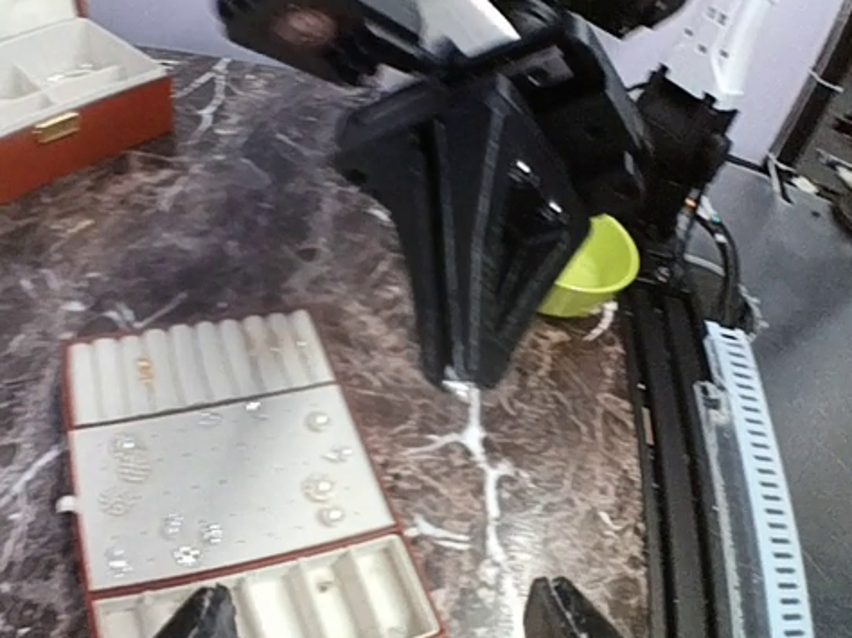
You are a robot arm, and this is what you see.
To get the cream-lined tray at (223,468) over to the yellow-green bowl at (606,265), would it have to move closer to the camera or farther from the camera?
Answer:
farther
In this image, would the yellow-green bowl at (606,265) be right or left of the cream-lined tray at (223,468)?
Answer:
right
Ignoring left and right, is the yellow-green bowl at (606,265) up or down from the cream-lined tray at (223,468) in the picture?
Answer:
up
